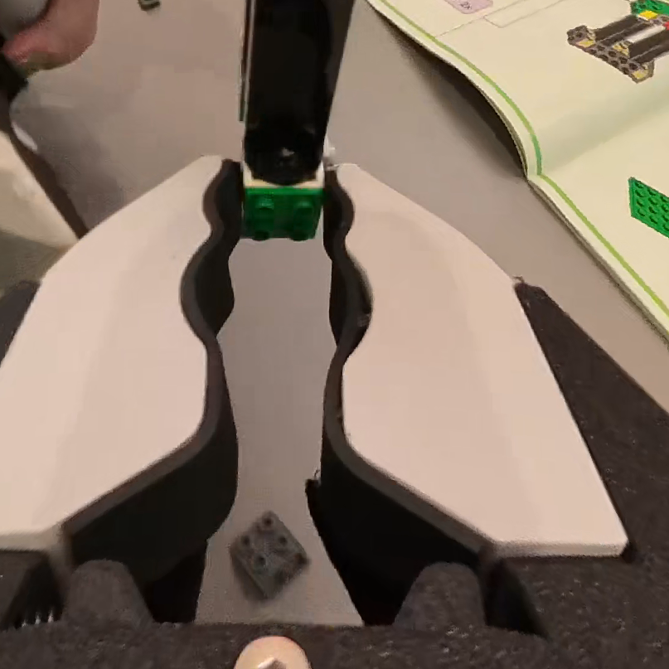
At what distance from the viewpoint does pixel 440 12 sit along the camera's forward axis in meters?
0.289

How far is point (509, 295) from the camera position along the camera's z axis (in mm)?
95

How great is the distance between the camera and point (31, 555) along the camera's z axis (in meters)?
0.064

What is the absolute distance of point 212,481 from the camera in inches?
2.95

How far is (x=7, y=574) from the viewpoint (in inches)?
2.44

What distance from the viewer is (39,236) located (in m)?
0.126
